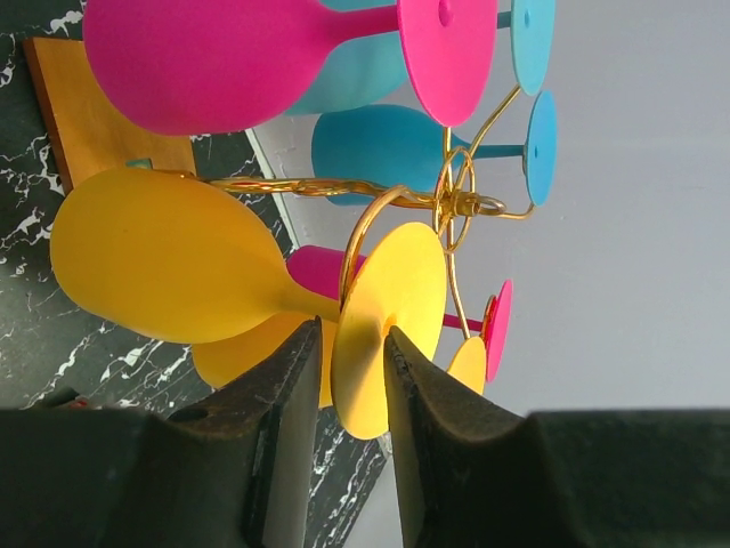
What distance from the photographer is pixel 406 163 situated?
1.073 feet

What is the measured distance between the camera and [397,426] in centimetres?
9.9

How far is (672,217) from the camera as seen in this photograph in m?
0.396

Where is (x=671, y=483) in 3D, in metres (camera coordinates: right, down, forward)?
(0.022, 0.014, 0.030)

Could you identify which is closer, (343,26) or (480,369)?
(343,26)

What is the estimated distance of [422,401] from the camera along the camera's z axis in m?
0.083

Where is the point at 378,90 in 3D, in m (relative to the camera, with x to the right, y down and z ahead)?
(0.013, -0.115, 0.276)

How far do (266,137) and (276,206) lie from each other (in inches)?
3.47

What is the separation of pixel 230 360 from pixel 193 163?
0.846ft

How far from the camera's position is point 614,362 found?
1.774ft

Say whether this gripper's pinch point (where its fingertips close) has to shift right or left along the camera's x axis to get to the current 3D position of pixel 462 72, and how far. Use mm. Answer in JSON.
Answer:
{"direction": "right", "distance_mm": 39}

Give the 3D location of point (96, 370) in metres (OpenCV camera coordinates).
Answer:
(-0.243, 0.087, 0.413)

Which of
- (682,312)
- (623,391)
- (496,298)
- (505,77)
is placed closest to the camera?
(496,298)

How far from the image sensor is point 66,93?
1.112 ft

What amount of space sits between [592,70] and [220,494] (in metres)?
0.407

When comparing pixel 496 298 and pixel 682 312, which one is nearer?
pixel 496 298

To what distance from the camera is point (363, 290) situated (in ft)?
0.427

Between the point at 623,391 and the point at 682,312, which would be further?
the point at 623,391

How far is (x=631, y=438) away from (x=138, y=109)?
23.5 cm

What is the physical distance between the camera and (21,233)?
0.345 metres

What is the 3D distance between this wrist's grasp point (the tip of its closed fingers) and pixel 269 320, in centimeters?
12.5

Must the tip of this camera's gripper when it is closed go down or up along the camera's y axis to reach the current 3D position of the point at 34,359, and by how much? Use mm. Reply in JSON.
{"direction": "down", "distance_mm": 49}

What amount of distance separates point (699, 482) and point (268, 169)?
565 millimetres

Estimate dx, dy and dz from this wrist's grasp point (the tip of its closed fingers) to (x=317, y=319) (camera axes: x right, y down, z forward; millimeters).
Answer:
(-11, -5, 3)

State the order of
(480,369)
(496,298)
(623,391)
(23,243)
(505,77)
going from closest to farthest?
(480,369) < (496,298) < (23,243) < (505,77) < (623,391)

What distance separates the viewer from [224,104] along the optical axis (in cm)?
19.4

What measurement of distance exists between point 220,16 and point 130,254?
10.3cm
